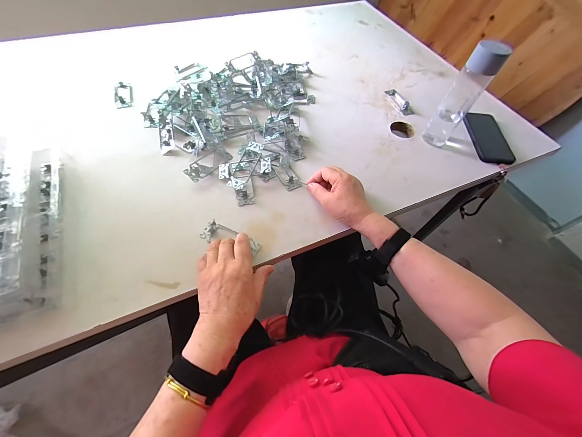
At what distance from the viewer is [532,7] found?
1.009m

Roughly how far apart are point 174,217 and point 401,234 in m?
0.398

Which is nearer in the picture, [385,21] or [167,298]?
[167,298]

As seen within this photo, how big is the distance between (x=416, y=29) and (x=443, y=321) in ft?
5.282

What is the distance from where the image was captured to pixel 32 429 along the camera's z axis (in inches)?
32.04

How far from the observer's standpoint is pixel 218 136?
55.1cm

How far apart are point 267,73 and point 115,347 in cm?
112.1

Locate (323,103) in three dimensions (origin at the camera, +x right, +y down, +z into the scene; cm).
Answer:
(8.3, -29.6, 64.6)

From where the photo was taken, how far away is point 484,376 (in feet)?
0.983

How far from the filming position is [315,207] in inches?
18.74

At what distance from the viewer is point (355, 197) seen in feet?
1.385

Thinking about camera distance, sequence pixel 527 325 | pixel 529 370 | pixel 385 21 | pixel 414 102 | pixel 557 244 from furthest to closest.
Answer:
pixel 557 244 > pixel 385 21 > pixel 414 102 > pixel 527 325 > pixel 529 370

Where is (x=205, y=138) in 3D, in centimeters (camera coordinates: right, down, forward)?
(-18.0, -16.8, 52.7)

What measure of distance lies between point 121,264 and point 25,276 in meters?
0.107

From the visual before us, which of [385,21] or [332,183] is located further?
[385,21]

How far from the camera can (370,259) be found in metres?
0.422

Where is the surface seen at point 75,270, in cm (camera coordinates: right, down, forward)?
(-33.4, 8.1, 38.8)

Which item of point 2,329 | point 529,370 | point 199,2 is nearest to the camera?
point 529,370

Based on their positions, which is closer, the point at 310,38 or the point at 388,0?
the point at 310,38

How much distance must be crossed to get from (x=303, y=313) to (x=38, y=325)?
41.3 cm

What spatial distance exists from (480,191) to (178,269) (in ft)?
2.208

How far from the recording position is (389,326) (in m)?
0.590

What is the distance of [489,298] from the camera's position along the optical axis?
32.2cm
